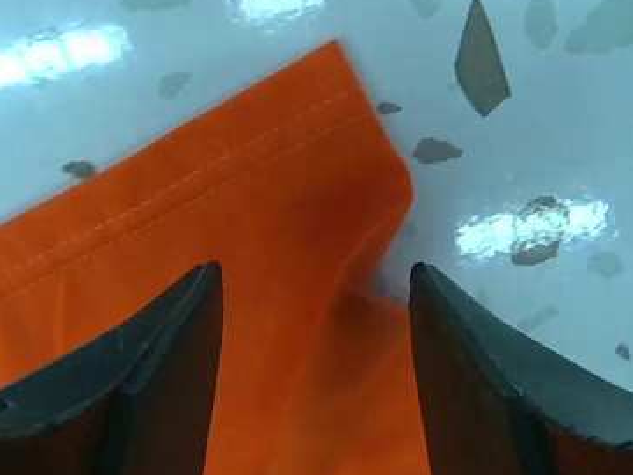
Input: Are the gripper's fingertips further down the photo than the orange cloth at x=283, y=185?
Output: Yes.
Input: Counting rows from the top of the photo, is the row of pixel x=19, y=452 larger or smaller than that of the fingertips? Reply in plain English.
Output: The row number is larger for pixel x=19, y=452.
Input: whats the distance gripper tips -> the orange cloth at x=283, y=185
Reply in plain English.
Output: Looks like 0.031 meters.
